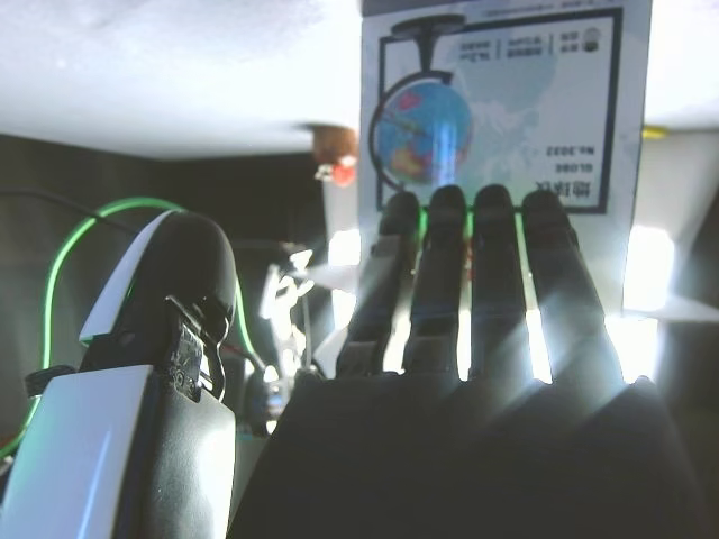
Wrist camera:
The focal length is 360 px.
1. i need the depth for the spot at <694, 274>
About 53.8 centimeters.
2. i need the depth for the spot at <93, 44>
About 23.9 centimeters.
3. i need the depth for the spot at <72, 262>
About 63.2 centimeters.
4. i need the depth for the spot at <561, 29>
About 17.6 centimeters.
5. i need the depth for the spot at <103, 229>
About 67.6 centimeters.
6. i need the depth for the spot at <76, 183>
About 62.4 centimeters.
